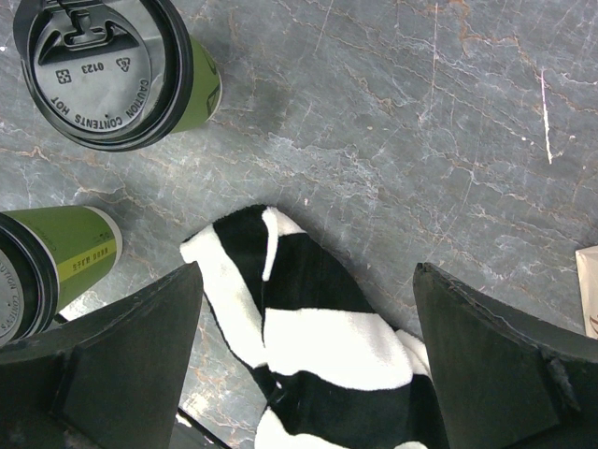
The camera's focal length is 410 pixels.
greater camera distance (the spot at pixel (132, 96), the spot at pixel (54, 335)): The spot at pixel (132, 96)
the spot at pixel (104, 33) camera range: 8 inches
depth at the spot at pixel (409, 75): 12 inches
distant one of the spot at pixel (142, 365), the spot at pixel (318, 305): The spot at pixel (318, 305)
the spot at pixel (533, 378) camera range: 3 inches
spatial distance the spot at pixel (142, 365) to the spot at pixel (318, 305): 8 inches
